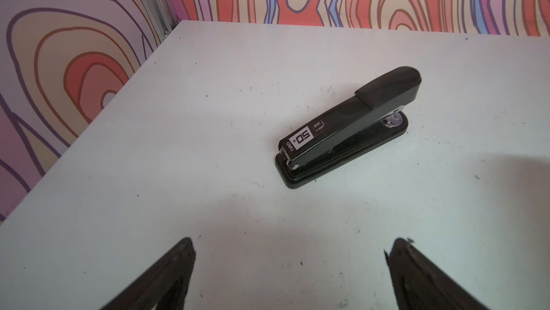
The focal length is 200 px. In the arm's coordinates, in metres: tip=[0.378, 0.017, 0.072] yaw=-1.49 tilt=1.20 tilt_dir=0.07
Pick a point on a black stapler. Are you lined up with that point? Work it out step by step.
Black stapler: at (345, 126)
Going straight down, the gripper lands at: (290, 277)
Gap right in the picture ~ 0.047 m
Gap up in the picture ~ 0.094 m
Picture right, in the arm's axes = (cos(yaw), sin(yaw)) = (cos(-1.49), sin(-1.49)) = (0.081, -0.997)
Picture up, in the arm's axes = (-sin(yaw), cos(yaw)) = (0.997, 0.081)
Move = gap right * picture right + gap up * picture up = 0.047 * (0.081, -0.997) + 0.094 * (0.997, 0.081) = (0.098, -0.039) m
Target = tip + move = (0.378, 0.017) + (0.098, -0.039) = (0.476, -0.022) m
Length of the move = sqrt(0.098**2 + (-0.039)**2) = 0.105 m
Lined up (within 0.02 m)? 0.105 >= 0.02, so no
